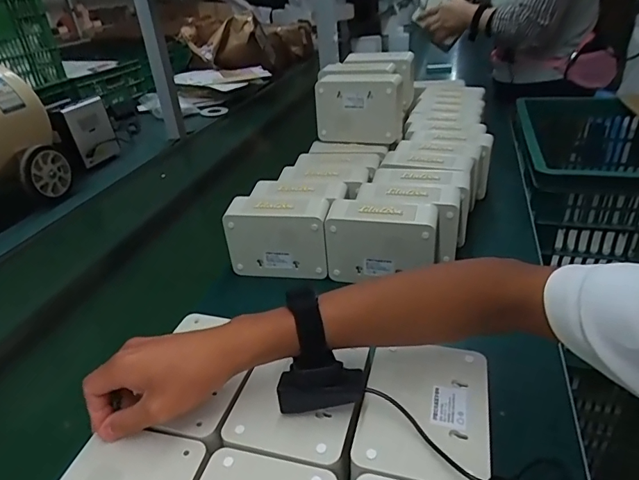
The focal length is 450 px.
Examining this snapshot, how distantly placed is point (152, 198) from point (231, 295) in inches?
13.60

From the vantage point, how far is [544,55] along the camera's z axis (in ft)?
3.90

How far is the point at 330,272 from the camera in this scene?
609 mm

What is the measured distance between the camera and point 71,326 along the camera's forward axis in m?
1.05

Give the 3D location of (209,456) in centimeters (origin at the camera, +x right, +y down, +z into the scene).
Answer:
(-8.9, 17.5, 36.0)

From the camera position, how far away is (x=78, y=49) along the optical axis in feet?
7.71

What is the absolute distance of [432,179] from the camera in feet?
2.06

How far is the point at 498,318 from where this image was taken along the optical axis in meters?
0.36

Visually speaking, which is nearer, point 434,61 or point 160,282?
point 160,282

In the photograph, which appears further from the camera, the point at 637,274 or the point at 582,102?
the point at 582,102

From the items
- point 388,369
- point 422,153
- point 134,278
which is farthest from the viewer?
point 134,278

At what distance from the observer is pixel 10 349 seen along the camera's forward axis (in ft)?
3.17

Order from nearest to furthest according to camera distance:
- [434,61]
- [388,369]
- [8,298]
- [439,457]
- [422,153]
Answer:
[439,457], [388,369], [422,153], [8,298], [434,61]

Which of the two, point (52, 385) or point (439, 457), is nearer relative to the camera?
point (439, 457)

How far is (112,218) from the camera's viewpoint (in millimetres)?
1082

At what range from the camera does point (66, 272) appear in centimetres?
105.1

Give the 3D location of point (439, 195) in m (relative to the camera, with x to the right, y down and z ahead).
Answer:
(0.157, -0.058, 0.591)

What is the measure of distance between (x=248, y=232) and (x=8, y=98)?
1.949 ft

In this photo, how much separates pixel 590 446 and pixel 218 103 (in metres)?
1.33

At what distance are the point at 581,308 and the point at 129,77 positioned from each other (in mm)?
2034

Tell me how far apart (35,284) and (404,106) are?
901mm

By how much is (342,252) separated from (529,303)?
0.27 metres

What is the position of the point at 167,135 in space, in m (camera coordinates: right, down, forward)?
(-0.395, -0.271, 1.168)
